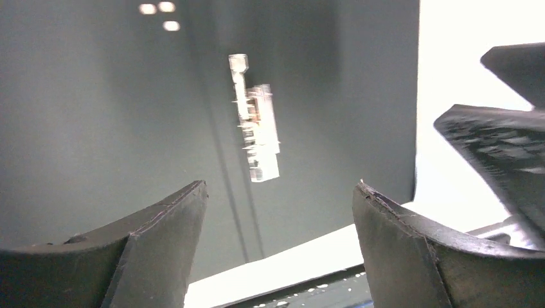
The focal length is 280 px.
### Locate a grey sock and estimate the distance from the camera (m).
I'd need a view that shows the grey sock, and this one doesn't.

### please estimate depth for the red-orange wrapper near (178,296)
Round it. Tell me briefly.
The camera can't see the red-orange wrapper from here.

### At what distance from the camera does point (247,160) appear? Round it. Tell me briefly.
From where the picture was taken, point (247,160) is about 0.30 meters away.

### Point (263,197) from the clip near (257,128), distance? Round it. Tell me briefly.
The distance of point (263,197) from the clip near (257,128) is about 0.08 meters.

